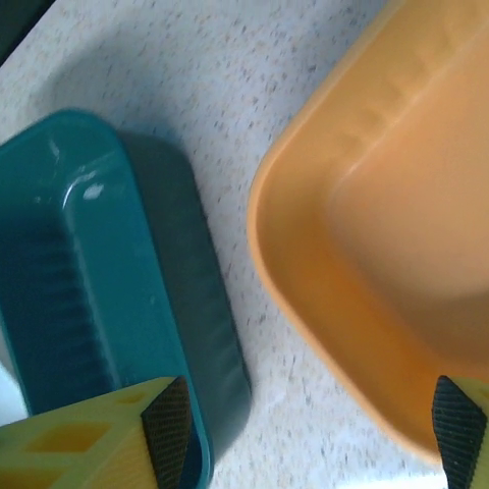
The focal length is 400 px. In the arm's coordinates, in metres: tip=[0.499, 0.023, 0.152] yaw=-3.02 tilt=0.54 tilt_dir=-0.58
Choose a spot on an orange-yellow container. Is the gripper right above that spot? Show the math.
Orange-yellow container: at (438, 226)
Spot straight below the gripper: (414, 283)
Offset right in the picture ≈ 0.012 m
Offset up in the picture ≈ 0.031 m
Picture right, in the arm's axes = (cos(yaw), sin(yaw)) = (cos(-3.02), sin(-3.02)) = (-0.993, -0.121)
Picture up, in the arm's axes = (-sin(yaw), cos(yaw)) = (0.121, -0.993)
Move = offset right · picture right + offset up · picture up = 0.012 · (-0.993, -0.121) + 0.031 · (0.121, -0.993) = (-0.008, -0.032) m
New position = tip + move = (0.499, 0.023) + (-0.008, -0.032) = (0.491, -0.009) m
Length of the move = √((-0.008)² + (-0.032)²) = 0.033 m
Lined up (within 0.02 m)? 0.033 ≥ 0.02, so no
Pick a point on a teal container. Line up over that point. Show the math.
Teal container: at (101, 260)
Spot straight below the gripper: (414, 283)
Offset right in the picture ≈ -0.248 m
Offset up in the picture ≈ 0.000 m
Picture right, in the arm's axes = (cos(yaw), sin(yaw)) = (cos(-3.02), sin(-3.02)) = (-0.993, -0.121)
Picture up, in the arm's axes = (-sin(yaw), cos(yaw)) = (0.121, -0.993)
Move = offset right · picture right + offset up · picture up = -0.248 · (-0.993, -0.121) + 0.000 · (0.121, -0.993) = (0.246, 0.030) m
New position = tip + move = (0.499, 0.023) + (0.246, 0.030) = (0.745, 0.053) m
Length of the move = √(0.246² + 0.030²) = 0.248 m
Lined up to begin with (within 0.02 m)? 0.248 ≥ 0.02, so no
